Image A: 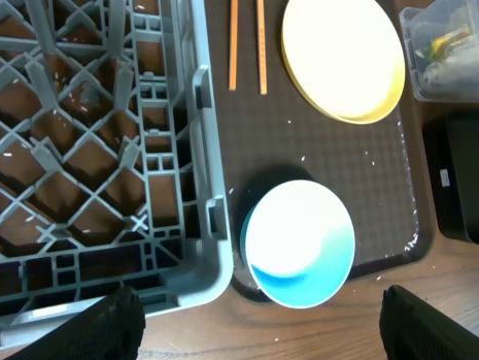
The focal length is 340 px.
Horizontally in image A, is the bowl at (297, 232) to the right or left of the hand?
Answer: right
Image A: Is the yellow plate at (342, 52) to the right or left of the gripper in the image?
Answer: right
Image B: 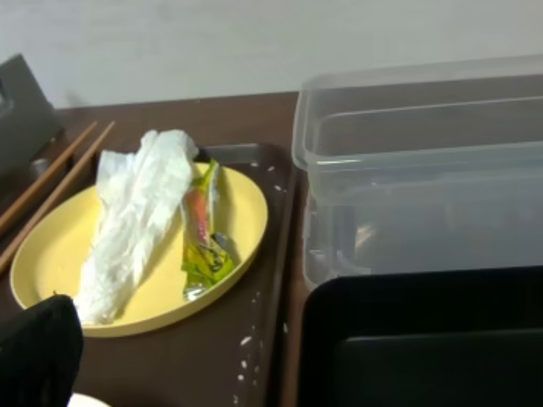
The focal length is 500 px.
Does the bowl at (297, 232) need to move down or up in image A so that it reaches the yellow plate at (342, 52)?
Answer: up
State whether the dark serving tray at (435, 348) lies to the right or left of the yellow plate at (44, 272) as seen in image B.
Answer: right
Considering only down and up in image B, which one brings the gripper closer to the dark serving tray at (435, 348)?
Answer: down
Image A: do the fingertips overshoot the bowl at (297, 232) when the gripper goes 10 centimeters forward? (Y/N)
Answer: N
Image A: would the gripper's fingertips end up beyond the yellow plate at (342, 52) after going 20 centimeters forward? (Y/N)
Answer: N
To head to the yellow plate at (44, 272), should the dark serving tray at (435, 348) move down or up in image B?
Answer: up
